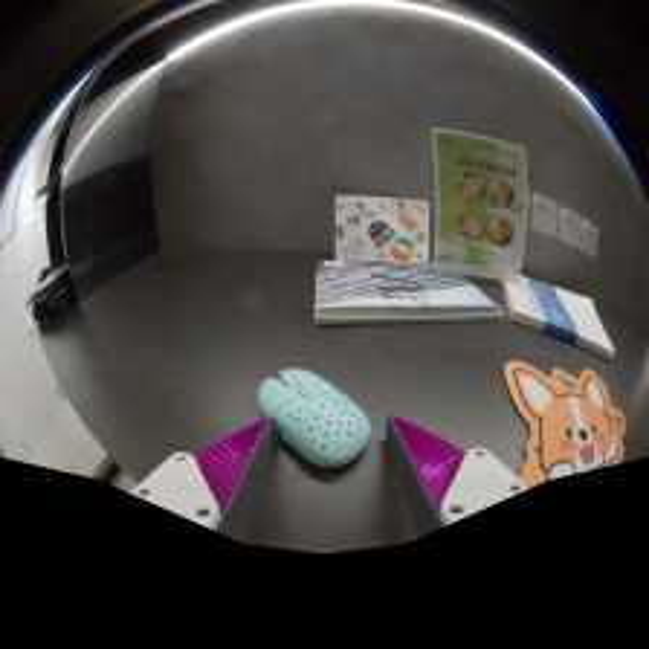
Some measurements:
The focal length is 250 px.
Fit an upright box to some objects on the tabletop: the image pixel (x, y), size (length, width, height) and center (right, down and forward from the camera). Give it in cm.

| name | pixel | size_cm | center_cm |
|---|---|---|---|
| teal computer mouse | [320, 421] | [9.2, 5.2, 4.1] | [-1.1, 7.3, 18.3] |

